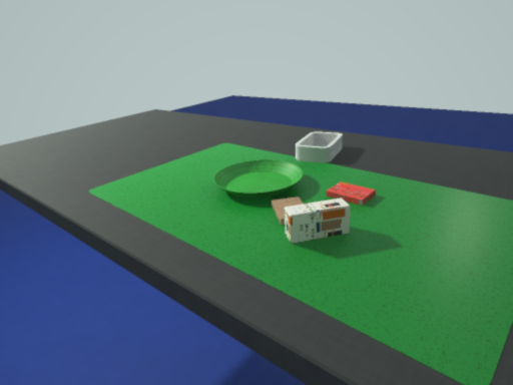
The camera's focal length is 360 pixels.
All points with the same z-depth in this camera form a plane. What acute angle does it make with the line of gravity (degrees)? 24 degrees
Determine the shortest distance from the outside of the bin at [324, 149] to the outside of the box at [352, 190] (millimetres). 104 mm
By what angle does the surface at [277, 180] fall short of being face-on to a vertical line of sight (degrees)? 0 degrees
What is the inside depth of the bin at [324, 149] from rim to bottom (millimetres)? 20 mm
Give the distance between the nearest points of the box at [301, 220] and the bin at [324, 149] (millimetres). 209 mm
